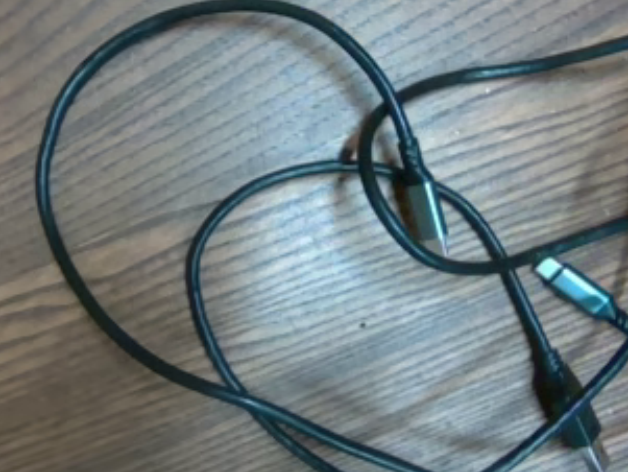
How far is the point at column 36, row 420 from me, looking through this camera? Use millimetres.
approximately 240 mm
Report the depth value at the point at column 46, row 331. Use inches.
approximately 9.5 in
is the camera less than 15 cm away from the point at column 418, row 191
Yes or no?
no
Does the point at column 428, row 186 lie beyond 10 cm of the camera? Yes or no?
yes
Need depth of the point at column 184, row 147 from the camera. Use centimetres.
approximately 24.9 cm
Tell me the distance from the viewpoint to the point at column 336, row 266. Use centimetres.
approximately 25.3 cm
